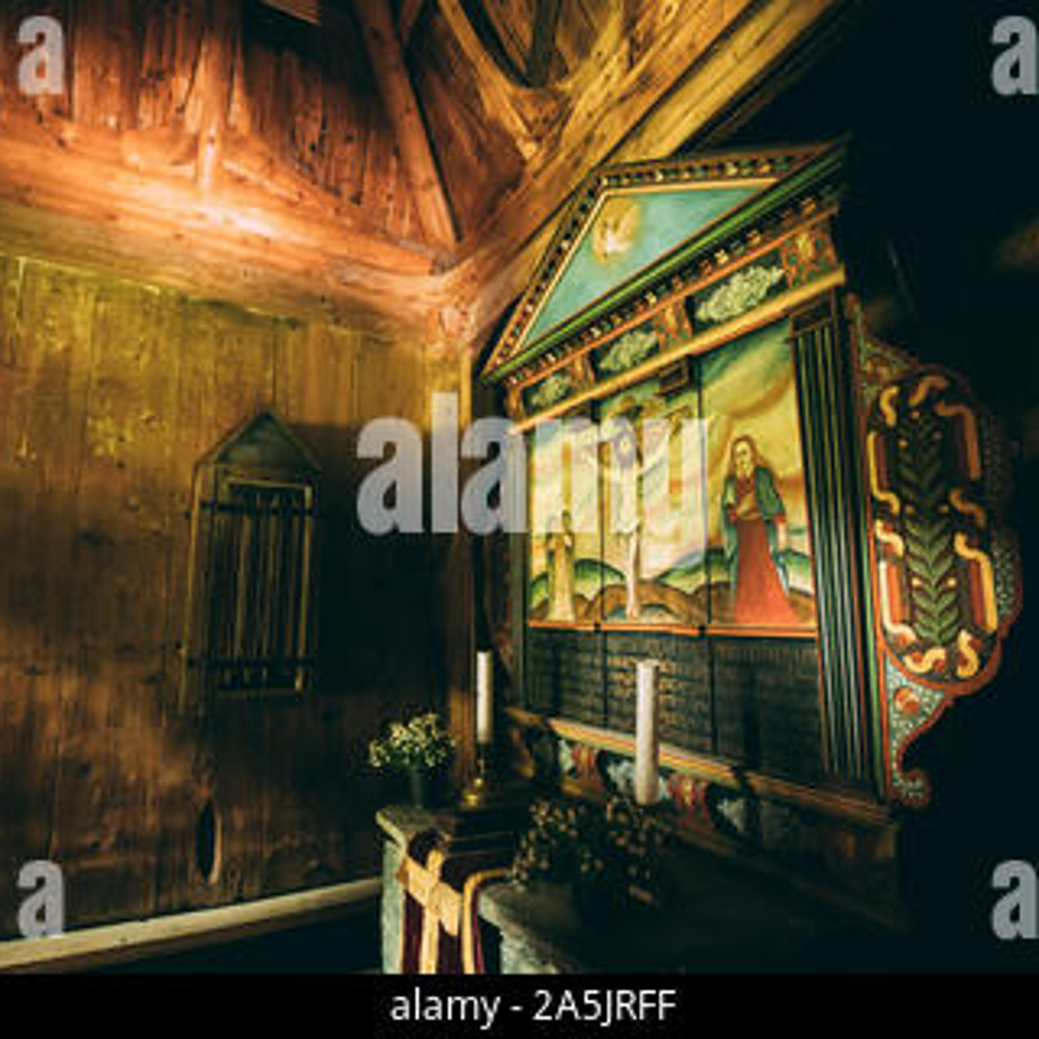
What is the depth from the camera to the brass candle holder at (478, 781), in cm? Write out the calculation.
Edge pixels: (490, 744), (466, 810)
True size parallel to the image plane ≈ 31.6 cm
Size in pixels = √((490 - 466)² + (810 - 744)²) = 70 px
Focal length ≈ 640 px
Distance from the camera = focal length × true size / size in pixels = 640 × 31.6 / 70 = 288.9 cm
